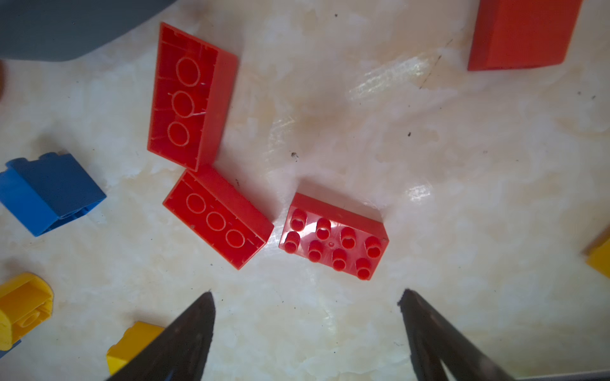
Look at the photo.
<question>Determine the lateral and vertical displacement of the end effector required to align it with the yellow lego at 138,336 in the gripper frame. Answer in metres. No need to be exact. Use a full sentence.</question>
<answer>In the gripper frame, pointing the fingers straight at the yellow lego at 138,336 calls for a shift of 0.16 metres left and 0.12 metres down.</answer>
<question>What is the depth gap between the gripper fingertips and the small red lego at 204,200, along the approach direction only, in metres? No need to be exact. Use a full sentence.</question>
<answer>For the fingertips to be even with the small red lego at 204,200, the arm must advance 0.05 metres.</answer>
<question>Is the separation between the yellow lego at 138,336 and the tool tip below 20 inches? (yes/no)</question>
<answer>Yes</answer>
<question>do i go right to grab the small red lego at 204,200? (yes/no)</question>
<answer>No</answer>
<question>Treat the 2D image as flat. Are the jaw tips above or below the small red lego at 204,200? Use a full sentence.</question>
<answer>The jaw tips appear below the small red lego at 204,200 in the 2D image.</answer>
